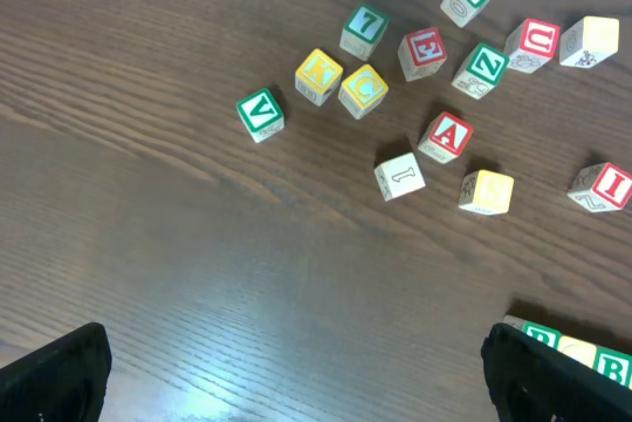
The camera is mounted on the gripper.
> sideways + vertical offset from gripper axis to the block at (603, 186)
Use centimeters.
right 25.6 cm, then down 4.6 cm
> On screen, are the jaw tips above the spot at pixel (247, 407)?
yes
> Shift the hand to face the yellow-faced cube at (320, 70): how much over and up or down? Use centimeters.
right 2.3 cm, then up 3.8 cm
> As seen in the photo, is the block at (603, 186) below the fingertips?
no
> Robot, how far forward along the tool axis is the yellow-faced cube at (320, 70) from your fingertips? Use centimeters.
~26.9 cm
